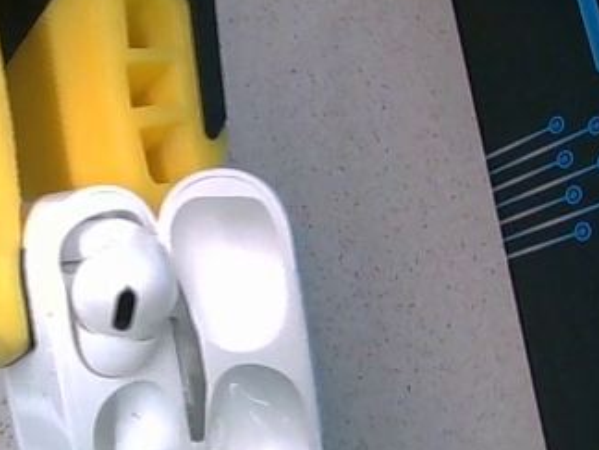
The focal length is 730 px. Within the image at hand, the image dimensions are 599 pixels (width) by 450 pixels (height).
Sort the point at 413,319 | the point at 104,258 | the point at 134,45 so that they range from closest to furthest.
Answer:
the point at 104,258, the point at 134,45, the point at 413,319

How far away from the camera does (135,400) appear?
11.1 cm

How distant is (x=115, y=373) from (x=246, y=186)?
1.35 inches

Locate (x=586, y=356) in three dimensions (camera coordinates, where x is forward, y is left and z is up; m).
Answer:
(0.659, -0.262, -0.120)

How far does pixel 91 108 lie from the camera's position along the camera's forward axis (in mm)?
125

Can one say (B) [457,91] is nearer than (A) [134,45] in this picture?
No

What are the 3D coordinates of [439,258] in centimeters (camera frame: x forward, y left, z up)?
(67.2, -12.9, -3.1)

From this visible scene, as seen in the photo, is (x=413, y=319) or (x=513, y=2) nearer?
(x=413, y=319)

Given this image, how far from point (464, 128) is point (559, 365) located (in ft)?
0.847

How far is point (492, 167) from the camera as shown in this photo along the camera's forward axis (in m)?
0.764

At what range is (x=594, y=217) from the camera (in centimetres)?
66.8

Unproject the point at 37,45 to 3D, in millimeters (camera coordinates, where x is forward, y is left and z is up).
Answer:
(133, 48, 33)

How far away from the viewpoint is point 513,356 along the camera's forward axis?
27.21 inches

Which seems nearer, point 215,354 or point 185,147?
point 215,354

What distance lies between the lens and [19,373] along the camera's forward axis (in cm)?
11.5

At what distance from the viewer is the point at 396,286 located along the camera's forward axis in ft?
2.058

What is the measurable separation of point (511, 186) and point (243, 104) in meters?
0.309

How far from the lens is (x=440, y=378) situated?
0.624m

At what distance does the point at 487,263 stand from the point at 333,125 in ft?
0.690

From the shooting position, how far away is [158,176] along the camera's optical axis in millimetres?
134

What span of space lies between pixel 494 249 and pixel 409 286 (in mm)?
138

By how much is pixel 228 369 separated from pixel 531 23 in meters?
0.721

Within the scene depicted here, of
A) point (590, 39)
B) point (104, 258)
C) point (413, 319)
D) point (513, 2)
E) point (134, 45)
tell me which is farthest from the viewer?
point (513, 2)
